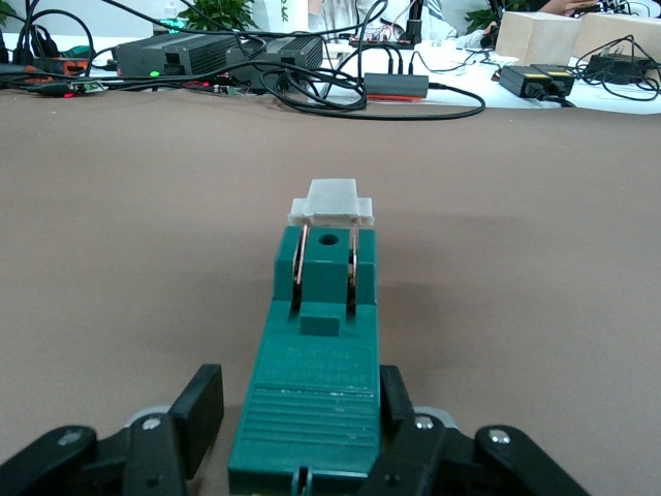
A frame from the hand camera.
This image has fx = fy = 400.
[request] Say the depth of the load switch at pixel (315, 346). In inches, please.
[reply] That's 5.7 inches.
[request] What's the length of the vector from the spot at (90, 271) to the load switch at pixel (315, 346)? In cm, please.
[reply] Estimated: 16.0 centimeters.
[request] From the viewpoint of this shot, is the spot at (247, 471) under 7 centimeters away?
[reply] No
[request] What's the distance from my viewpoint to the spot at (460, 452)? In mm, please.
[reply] The depth is 107 millimeters.
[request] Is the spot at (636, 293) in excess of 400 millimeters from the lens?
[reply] No
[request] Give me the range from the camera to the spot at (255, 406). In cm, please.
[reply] 12.7 centimeters, roughly.
